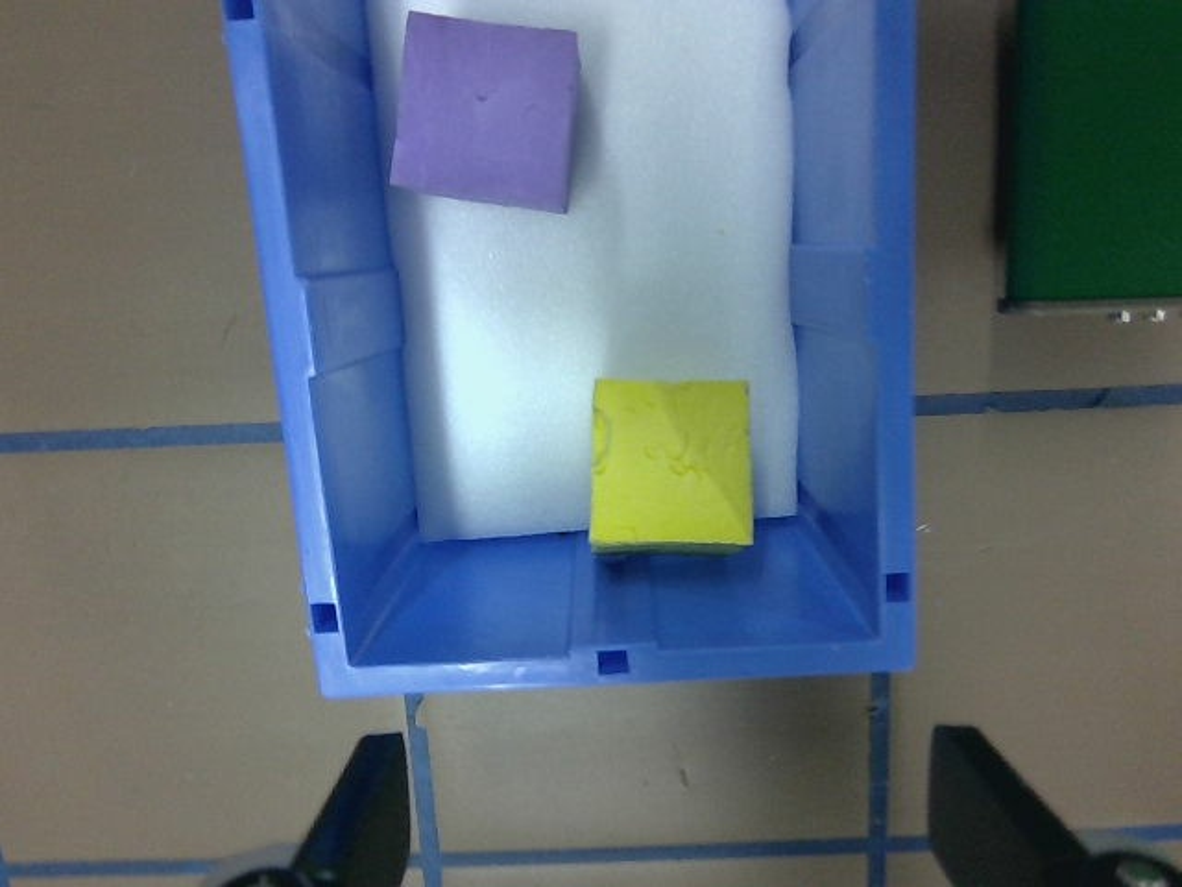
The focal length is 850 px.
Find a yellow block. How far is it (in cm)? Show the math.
Pixel: (669, 464)
Edge pixels: (671, 550), (673, 382)
Size in the image = sqrt((673 - 671)^2 + (550 - 382)^2) = 168 px
Real size ≈ 6.3 cm
Distance = focal length * real size / size in the image = 850 * 6.3 / 168 = 31.9 cm
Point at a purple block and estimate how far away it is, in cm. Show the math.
Pixel: (484, 111)
Edge pixels: (397, 102), (575, 123)
Size in the image = sqrt((575 - 397)^2 + (123 - 102)^2) = 179 px
Real size ≈ 6.2 cm
Distance = focal length * real size / size in the image = 850 * 6.2 / 179 = 29.4 cm
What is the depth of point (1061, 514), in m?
0.417
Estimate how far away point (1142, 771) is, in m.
0.445
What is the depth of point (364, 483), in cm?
32.1
